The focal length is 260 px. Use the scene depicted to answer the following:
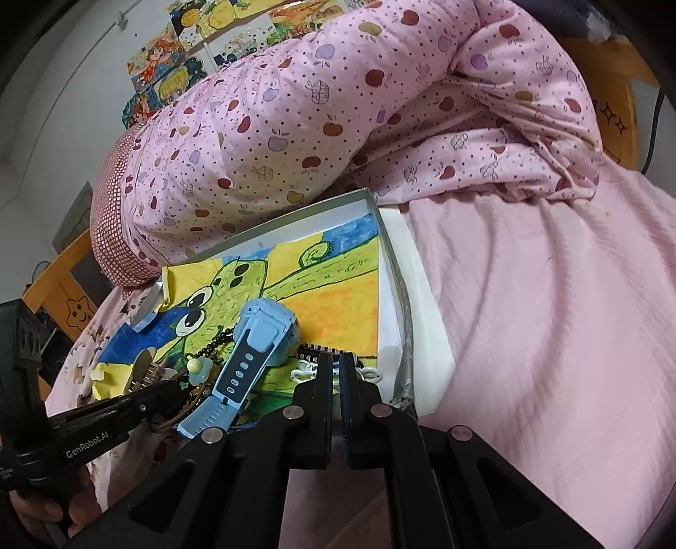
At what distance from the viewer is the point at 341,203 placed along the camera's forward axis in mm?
287

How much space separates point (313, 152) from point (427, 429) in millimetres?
255

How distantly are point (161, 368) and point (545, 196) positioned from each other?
407 mm

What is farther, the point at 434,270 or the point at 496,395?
the point at 434,270

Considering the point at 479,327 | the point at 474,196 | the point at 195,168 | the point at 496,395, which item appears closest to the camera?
the point at 496,395

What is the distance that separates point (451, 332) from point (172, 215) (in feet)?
1.15

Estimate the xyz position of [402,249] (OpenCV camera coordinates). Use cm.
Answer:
(6.2, -4.0, 22.6)

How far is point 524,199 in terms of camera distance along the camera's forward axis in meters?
0.20

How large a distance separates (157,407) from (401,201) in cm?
30.4

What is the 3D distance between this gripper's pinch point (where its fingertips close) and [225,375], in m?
0.06

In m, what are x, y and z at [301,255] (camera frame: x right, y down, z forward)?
(-0.036, -0.042, 0.283)

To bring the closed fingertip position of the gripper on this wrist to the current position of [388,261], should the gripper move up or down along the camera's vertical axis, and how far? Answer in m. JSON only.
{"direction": "up", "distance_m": 0.062}

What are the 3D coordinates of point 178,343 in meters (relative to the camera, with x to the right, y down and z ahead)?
(-0.180, 0.058, 0.258)

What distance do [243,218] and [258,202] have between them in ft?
0.13

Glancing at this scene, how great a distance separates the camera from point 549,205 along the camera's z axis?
167 mm

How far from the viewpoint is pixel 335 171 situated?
26.3 centimetres

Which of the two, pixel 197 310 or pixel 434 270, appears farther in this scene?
pixel 197 310

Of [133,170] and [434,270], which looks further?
[133,170]

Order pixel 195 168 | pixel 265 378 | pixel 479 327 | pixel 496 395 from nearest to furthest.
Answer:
pixel 496 395, pixel 479 327, pixel 265 378, pixel 195 168

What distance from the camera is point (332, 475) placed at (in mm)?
109

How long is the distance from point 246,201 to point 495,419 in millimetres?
312

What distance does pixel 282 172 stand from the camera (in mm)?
255

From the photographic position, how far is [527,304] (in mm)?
125

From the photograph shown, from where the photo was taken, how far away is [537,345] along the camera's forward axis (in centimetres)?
10.6

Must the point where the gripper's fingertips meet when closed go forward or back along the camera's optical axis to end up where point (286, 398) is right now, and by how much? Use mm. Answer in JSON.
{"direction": "forward", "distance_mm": 32}

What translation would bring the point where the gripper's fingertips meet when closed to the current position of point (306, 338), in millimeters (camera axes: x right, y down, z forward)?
(-22, -3, 64)

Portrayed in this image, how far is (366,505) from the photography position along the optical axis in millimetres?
92
